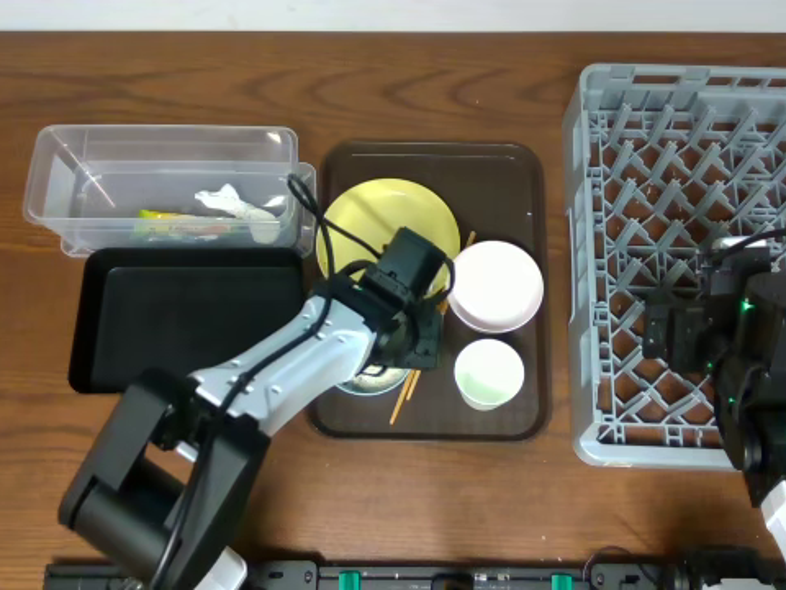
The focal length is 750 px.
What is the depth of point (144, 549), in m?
0.45
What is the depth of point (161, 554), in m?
0.45
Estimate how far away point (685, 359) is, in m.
0.71
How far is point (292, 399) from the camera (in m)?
0.53
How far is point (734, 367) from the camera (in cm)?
62.5
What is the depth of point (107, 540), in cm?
45.7
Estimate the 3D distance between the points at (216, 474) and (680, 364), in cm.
46.3
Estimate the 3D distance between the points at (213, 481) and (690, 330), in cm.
46.1
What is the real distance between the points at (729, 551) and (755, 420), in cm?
21.7
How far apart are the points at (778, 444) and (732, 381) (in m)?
0.09
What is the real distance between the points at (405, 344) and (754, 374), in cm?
32.4
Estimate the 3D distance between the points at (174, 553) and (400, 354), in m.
0.37
